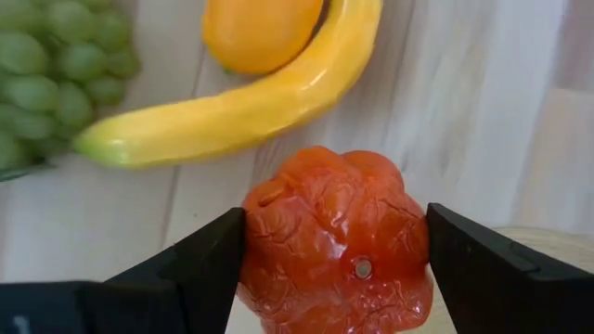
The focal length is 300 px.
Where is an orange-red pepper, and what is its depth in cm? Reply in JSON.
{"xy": [336, 239], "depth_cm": 9.0}
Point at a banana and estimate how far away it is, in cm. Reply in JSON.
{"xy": [232, 102], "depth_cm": 15.3}
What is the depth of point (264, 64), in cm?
14.9
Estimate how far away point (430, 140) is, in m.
0.20
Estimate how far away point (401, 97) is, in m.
0.19
